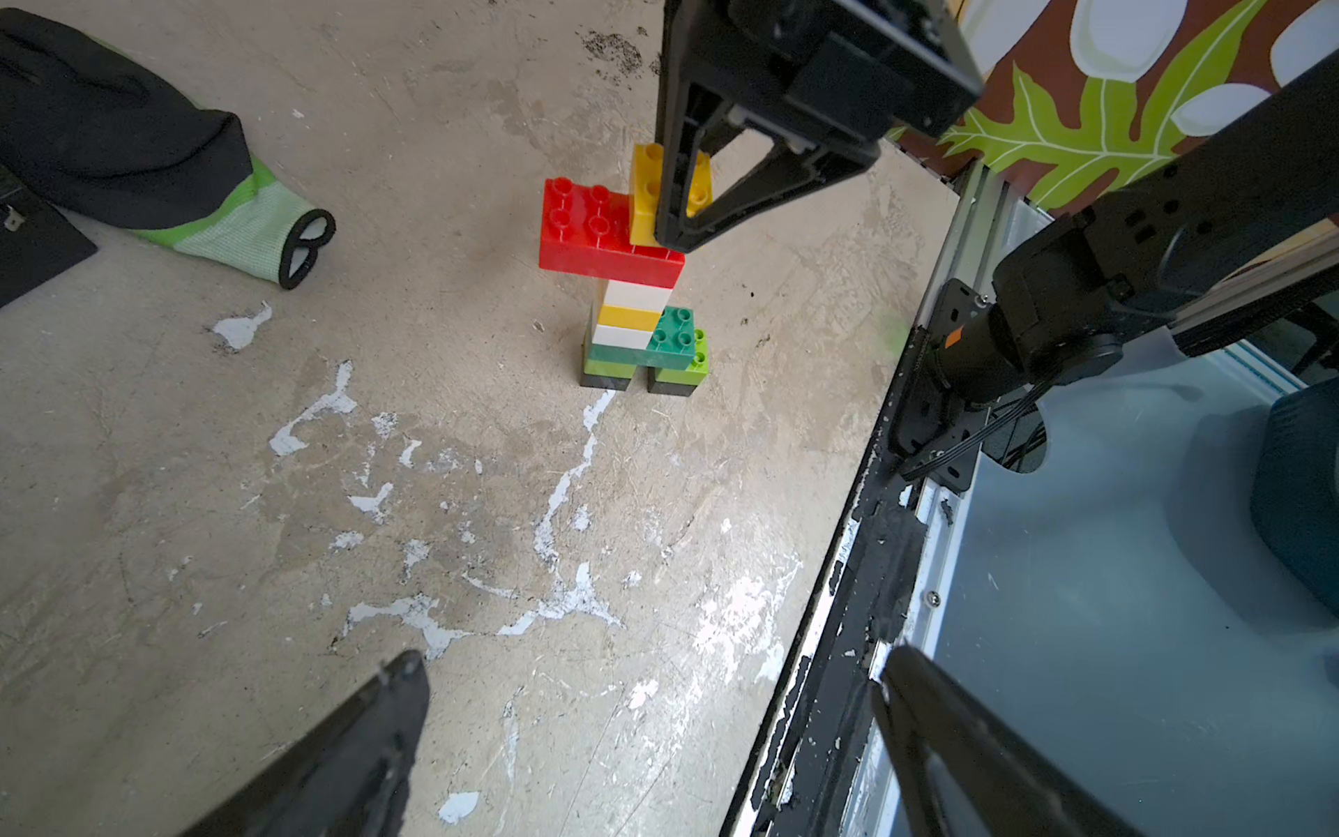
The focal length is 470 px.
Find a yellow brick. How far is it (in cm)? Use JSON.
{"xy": [630, 318], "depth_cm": 24.6}
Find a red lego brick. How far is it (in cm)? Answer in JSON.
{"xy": [583, 234], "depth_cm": 19.8}
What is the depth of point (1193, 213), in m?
0.243
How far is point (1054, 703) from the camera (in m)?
0.336
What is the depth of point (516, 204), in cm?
35.8
